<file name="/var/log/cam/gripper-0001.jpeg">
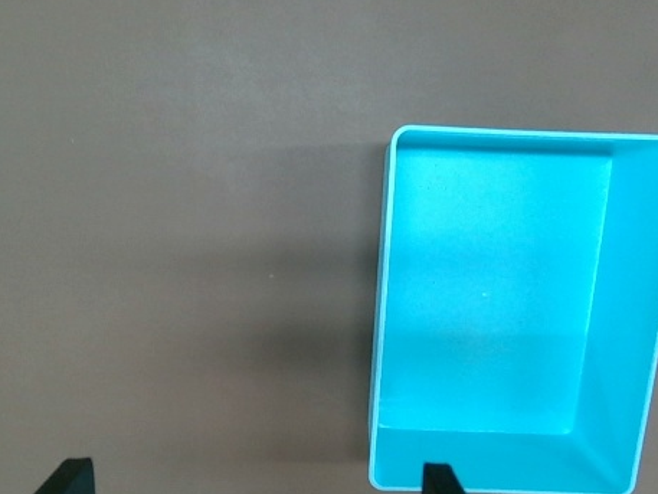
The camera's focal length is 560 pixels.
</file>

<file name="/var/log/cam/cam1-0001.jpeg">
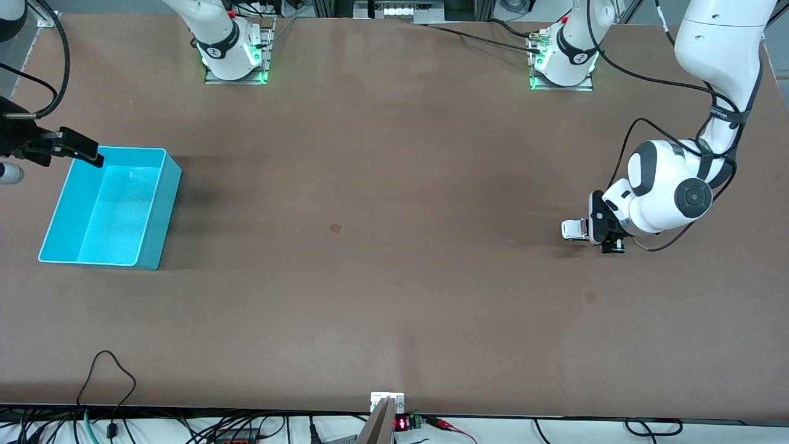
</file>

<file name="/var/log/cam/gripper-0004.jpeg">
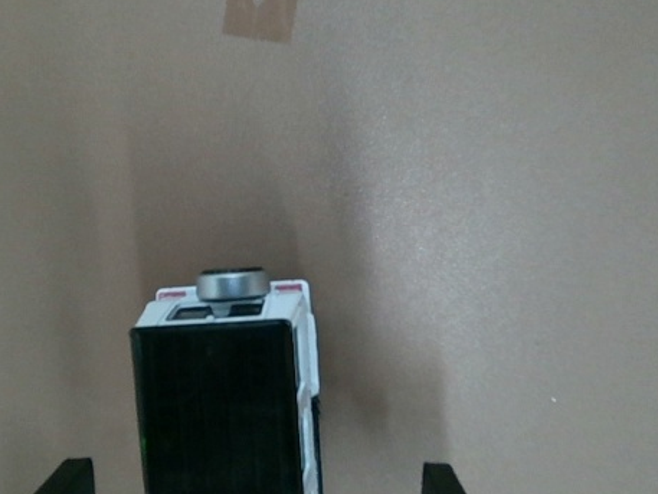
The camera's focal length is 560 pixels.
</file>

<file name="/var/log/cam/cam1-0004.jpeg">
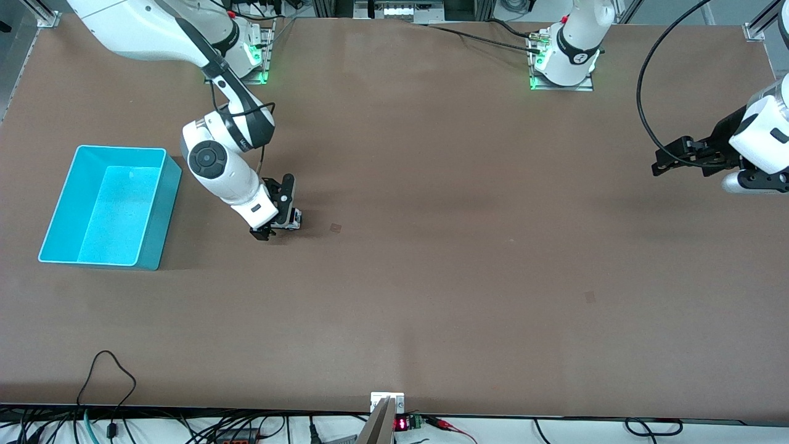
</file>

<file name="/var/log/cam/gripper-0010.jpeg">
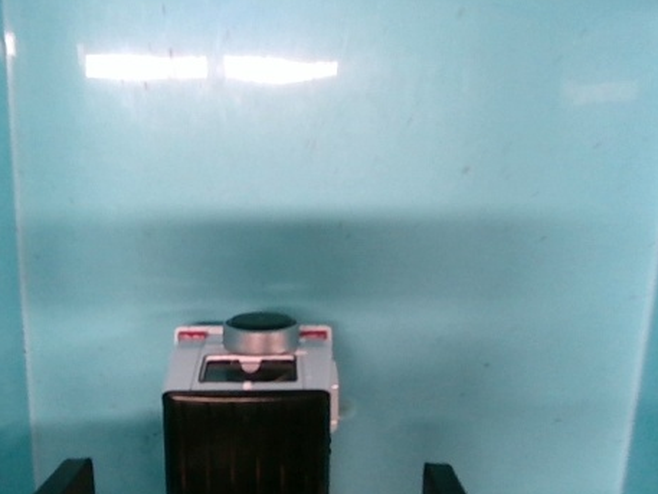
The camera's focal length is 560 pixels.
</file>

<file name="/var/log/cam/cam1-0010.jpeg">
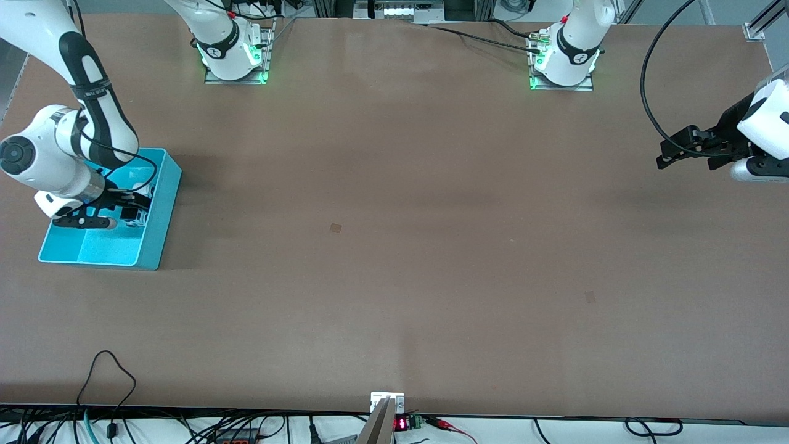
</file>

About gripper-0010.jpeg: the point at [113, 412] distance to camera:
0.184 meters
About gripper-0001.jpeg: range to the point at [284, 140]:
0.543 meters
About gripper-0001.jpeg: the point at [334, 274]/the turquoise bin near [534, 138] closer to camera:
the turquoise bin near [534, 138]
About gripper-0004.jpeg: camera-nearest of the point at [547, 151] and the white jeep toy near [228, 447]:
the white jeep toy near [228, 447]
